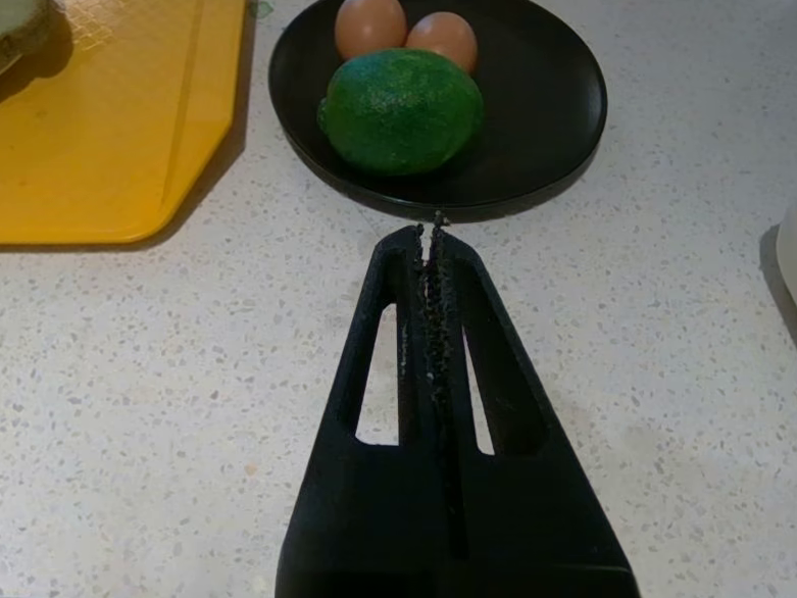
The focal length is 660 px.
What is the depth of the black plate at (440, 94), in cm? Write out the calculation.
True size ≈ 19.8 cm
Edges: (270, 94), (605, 94)
Size in pixels = 605 - 270 = 335 px
Distance from the camera = focal length × true size / size in pixels = 660 × 19.8 / 335 = 39.0 cm
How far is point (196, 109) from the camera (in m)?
0.355
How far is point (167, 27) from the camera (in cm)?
43.1
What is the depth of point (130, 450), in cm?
28.5
